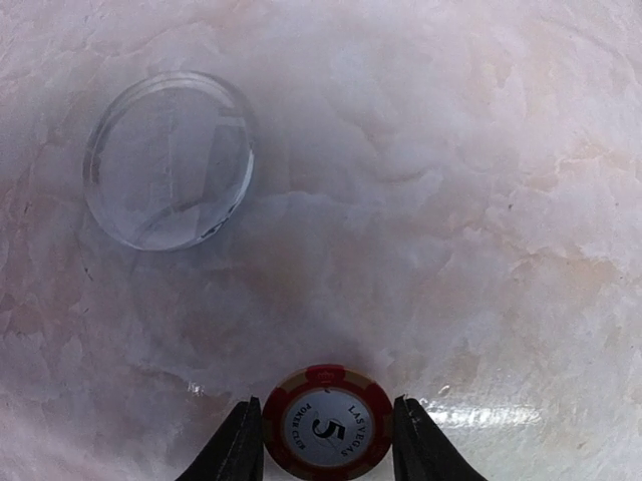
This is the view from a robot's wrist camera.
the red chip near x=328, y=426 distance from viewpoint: 9.3 centimeters
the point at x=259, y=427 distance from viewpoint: 9.0 centimeters
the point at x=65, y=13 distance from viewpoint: 11.6 centimeters
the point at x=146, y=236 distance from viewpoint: 10.6 centimeters
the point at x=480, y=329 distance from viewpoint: 11.1 centimeters
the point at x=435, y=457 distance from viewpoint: 6.1 centimeters
